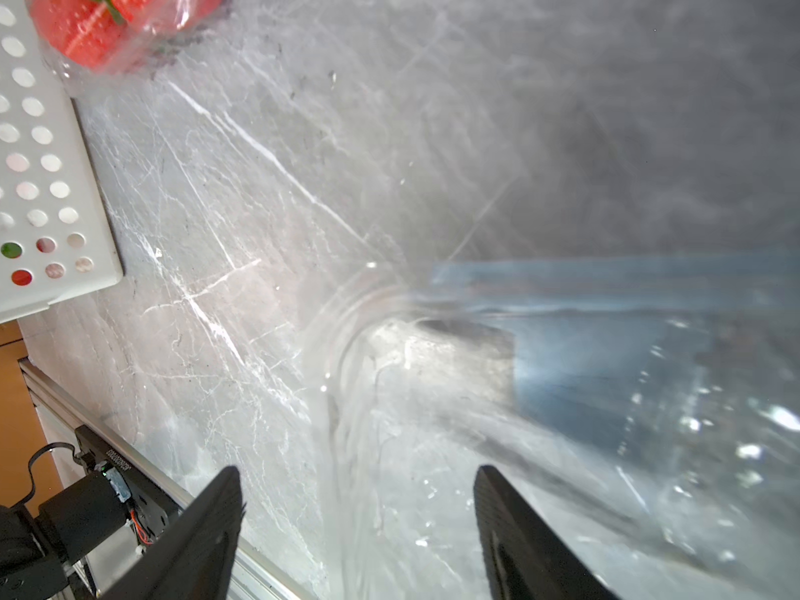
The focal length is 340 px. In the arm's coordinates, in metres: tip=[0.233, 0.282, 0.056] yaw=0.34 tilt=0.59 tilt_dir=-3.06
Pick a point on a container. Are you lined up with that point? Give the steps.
Container: at (643, 384)
Where the gripper would land: (422, 402)
Error right in the image ≈ 0.061 m
Error up in the image ≈ 0.028 m
Image right, in the arm's axes = (cos(yaw), sin(yaw)) = (cos(0.34), sin(0.34)) = (0.943, 0.333)
Image up, in the arm's axes = (-sin(yaw), cos(yaw)) = (-0.333, 0.943)
Move = error right × image right + error up × image up = 0.061 × (0.943, 0.333) + 0.028 × (-0.333, 0.943) = (0.048, 0.047) m
New position = tip + move = (0.233, 0.282) + (0.048, 0.047) = (0.281, 0.329) m
Length of the move = √(0.048² + 0.047²) = 0.067 m
Lined up (within 0.02 m)? 0.067 ≥ 0.02, so no
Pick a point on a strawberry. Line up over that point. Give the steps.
Strawberry: at (80, 28)
Where the gripper would land: (422, 402)
Error right in the image ≈ -0.130 m
Error up in the image ≈ 0.125 m
Image right, in the arm's axes = (cos(yaw), sin(yaw)) = (cos(0.34), sin(0.34)) = (0.943, 0.333)
Image up, in the arm's axes = (-sin(yaw), cos(yaw)) = (-0.333, 0.943)
Move = error right × image right + error up × image up = -0.130 × (0.943, 0.333) + 0.125 × (-0.333, 0.943) = (-0.164, 0.075) m
New position = tip + move = (0.233, 0.282) + (-0.164, 0.075) = (0.069, 0.357) m
Length of the move = √((-0.164)² + 0.075²) = 0.180 m
Lined up before the move (within 0.02 m)? 0.180 ≥ 0.02, so no
